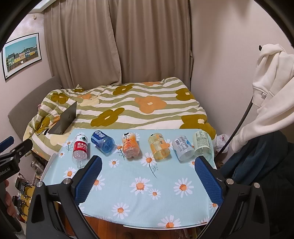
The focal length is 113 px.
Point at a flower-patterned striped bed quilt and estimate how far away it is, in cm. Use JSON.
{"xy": [128, 106], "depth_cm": 94.4}
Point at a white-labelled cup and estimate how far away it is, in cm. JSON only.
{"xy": [184, 147], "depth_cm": 35.4}
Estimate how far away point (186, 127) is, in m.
0.612
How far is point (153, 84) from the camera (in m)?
1.379
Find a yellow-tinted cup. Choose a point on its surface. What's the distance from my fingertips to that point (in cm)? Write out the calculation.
Where the fingertips would meet: at (148, 156), depth ≈ 12.9 cm
Yellow-tinted cup: at (159, 146), depth ≈ 36.8 cm
Forward = object depth - fingertip depth = 36.8 - 12.9 = 23.9 cm
Right of the fingertips ≈ 3.8 cm
Down from the fingertips ≈ 3.3 cm
Total distance = sqrt(forward^2 + right^2 + down^2) = sqrt(23.9^2 + 3.8^2 + 3.3^2) = 24.4 cm
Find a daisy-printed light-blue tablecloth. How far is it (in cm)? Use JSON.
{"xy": [128, 176], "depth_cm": 34.5}
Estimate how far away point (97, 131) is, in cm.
43.4
